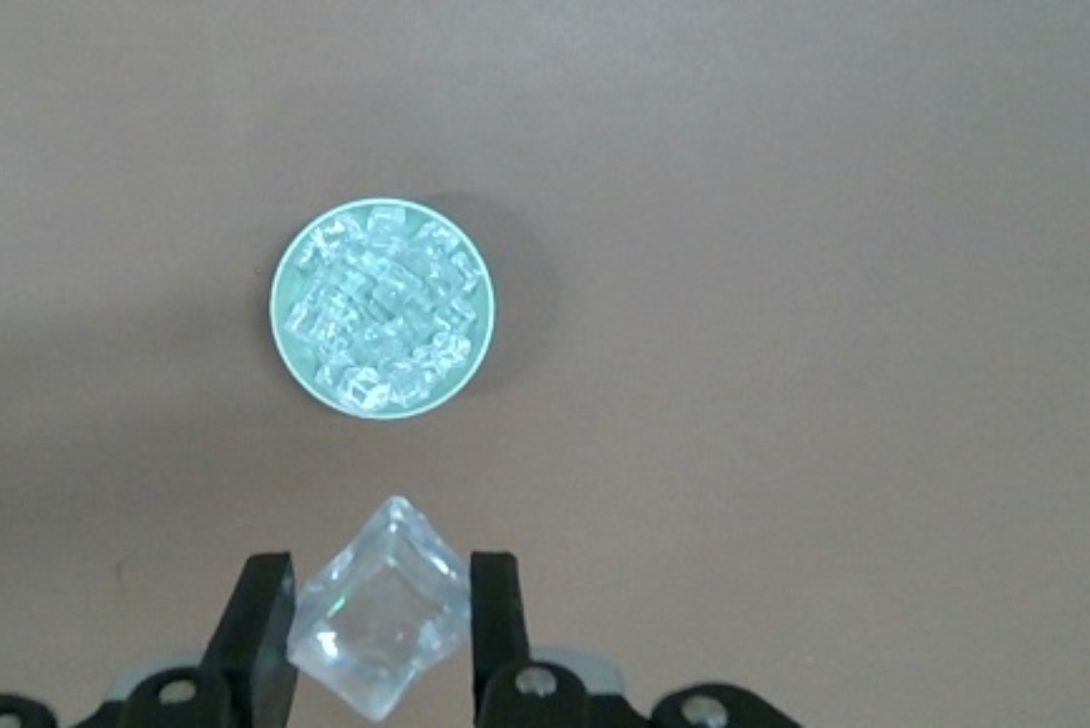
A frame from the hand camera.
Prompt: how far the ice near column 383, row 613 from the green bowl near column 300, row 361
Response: ~0.435m

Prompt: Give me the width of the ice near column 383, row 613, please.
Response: ~0.032m

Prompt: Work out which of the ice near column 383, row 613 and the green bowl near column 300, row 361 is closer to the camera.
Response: the ice

